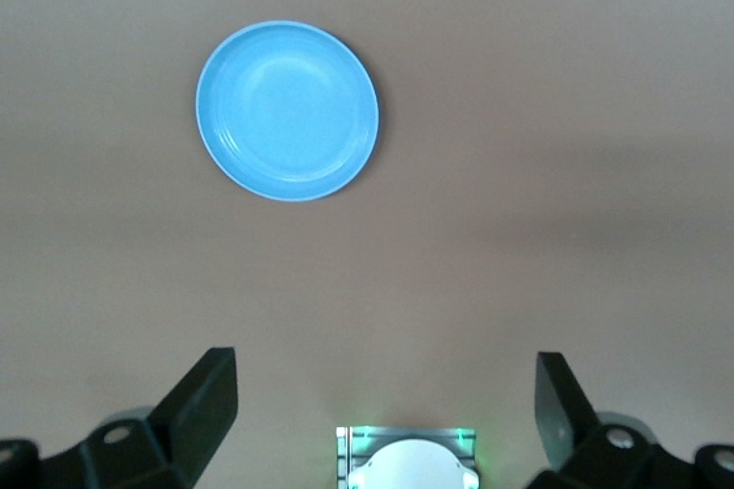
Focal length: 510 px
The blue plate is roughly 8 inches across.
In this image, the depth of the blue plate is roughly 23 inches.
